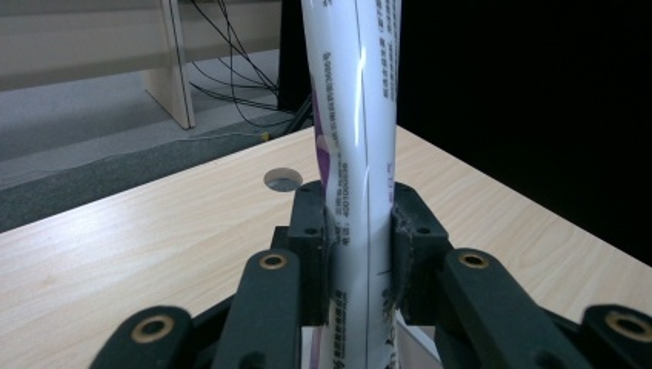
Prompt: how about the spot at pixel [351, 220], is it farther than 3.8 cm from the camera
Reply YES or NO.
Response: YES

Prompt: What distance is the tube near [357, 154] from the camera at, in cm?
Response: 8.4 cm

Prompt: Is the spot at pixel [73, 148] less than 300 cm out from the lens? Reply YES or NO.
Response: YES

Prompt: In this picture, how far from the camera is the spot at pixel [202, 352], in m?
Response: 0.064 m

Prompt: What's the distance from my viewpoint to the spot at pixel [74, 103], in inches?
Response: 69.4 in

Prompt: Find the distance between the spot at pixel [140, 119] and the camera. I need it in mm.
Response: 1724 mm

